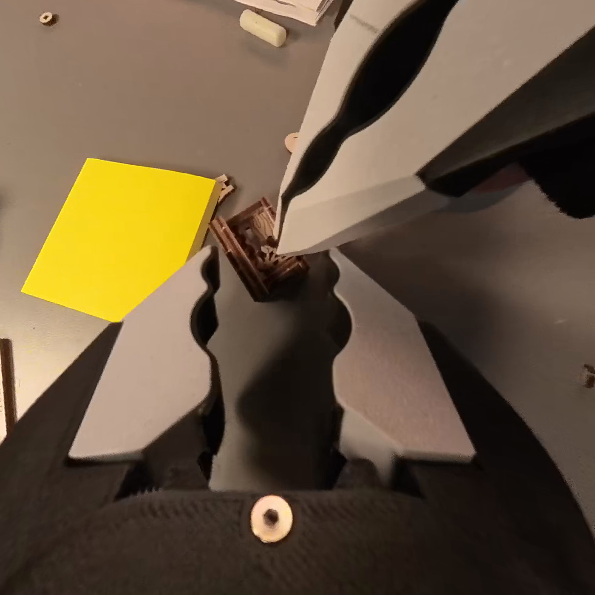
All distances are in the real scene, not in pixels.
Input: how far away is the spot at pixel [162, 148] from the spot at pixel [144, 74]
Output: 2.2 in.
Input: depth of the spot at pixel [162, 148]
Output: 7.0 in.
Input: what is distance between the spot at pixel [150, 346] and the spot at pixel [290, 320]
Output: 2.9 in.
